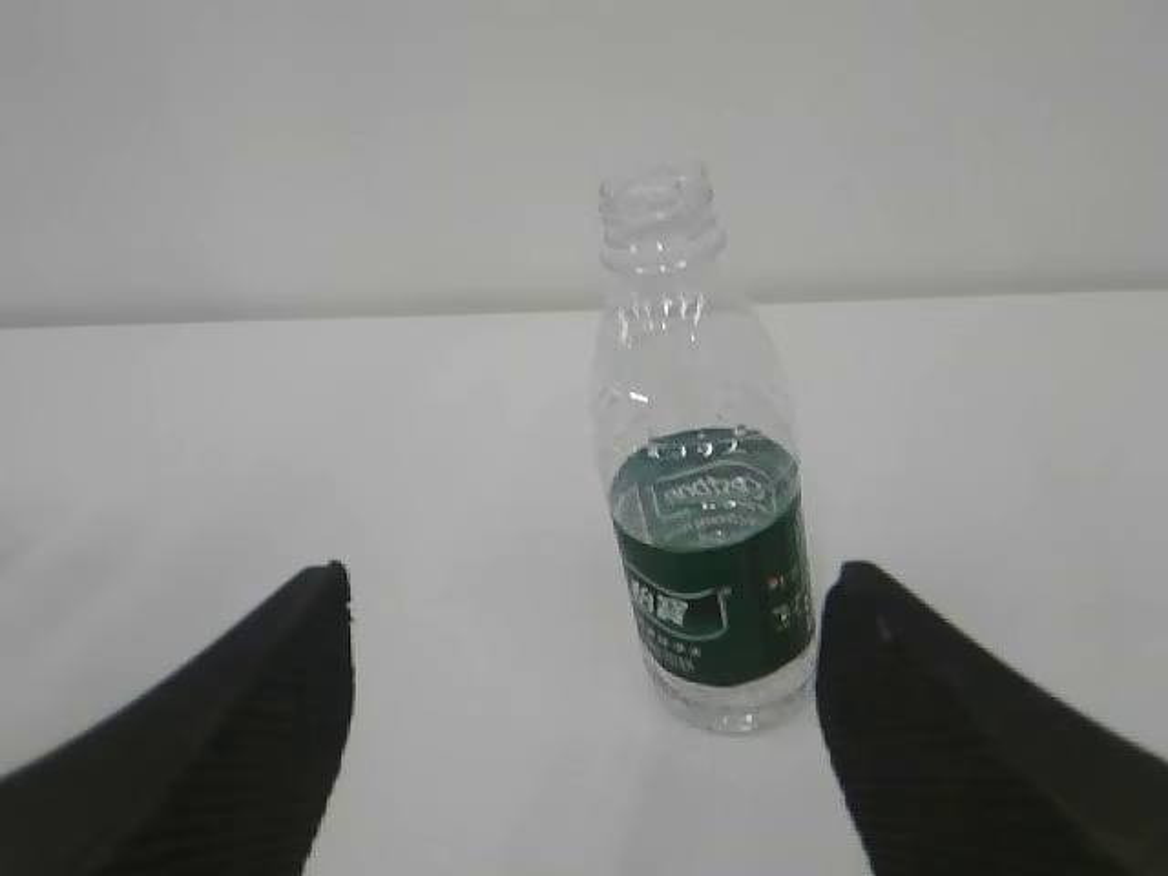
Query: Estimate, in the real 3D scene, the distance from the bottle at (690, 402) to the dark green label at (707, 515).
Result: 3.3 cm
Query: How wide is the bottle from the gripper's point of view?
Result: 5.8 cm
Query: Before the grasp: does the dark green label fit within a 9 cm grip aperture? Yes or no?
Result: yes
